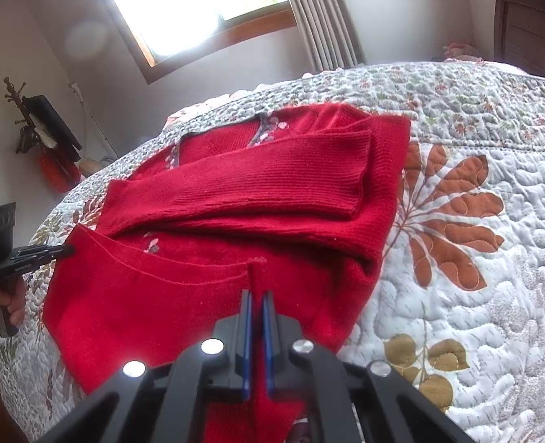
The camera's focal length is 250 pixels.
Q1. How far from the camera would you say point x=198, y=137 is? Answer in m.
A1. 0.328 meters

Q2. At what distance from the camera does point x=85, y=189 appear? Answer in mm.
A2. 515 millimeters

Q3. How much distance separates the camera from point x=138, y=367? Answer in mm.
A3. 60 millimeters

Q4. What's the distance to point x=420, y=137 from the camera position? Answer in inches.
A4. 7.6 inches

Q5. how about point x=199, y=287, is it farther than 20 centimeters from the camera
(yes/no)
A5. no

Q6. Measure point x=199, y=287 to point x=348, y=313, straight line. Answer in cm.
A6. 9.7 centimeters

